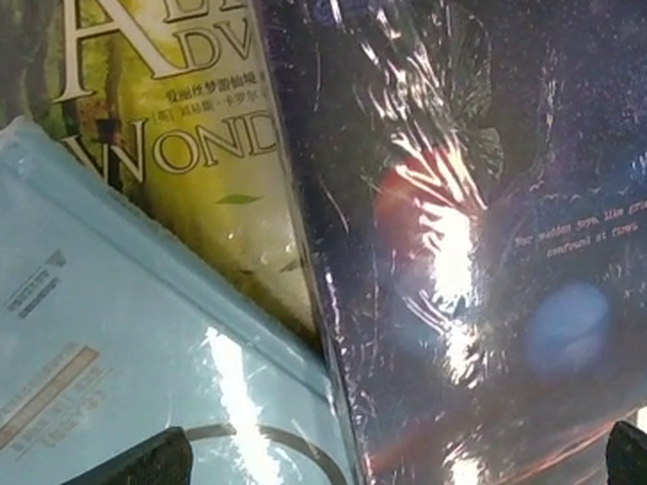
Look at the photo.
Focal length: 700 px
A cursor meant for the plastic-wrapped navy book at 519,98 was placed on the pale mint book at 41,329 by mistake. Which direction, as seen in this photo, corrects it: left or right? right
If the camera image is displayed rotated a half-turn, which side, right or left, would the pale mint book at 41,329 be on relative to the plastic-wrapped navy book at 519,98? right
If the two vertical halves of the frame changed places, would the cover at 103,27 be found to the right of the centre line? yes
